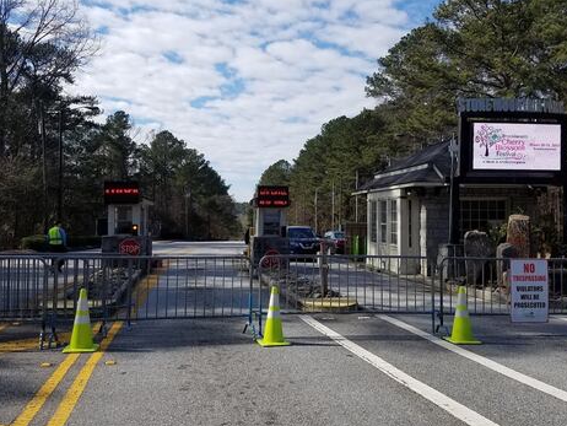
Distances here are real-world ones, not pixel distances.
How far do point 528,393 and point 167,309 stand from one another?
22.2ft

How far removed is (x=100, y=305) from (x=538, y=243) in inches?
468

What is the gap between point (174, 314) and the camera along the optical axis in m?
11.4

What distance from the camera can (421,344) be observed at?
364 inches

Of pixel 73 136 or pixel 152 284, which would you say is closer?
pixel 152 284

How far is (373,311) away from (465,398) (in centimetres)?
571

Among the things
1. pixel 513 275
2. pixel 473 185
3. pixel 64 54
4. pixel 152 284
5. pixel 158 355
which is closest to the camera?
pixel 158 355

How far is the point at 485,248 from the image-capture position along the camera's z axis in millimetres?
17395

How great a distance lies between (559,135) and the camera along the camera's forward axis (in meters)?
17.7

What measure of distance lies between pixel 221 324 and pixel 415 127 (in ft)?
128

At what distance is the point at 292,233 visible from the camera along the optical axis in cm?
3341

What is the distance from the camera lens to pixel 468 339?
9.37 meters

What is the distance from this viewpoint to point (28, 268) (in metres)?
10.8

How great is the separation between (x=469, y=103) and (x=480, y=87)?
26800 millimetres

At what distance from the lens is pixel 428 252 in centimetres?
2158

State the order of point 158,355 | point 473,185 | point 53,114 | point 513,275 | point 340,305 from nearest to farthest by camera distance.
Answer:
point 158,355 → point 513,275 → point 340,305 → point 473,185 → point 53,114

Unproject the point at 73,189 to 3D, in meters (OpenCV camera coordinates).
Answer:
(-20.58, -2.29, 63.50)

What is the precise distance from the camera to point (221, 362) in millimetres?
8004

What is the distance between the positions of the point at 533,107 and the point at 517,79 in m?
21.0

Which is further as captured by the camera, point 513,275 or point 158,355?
point 513,275

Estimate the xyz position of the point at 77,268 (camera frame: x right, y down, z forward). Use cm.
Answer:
(-332, 89, 1052)

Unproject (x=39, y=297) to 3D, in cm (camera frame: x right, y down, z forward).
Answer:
(-430, 149, 1152)

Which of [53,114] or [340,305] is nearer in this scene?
[340,305]
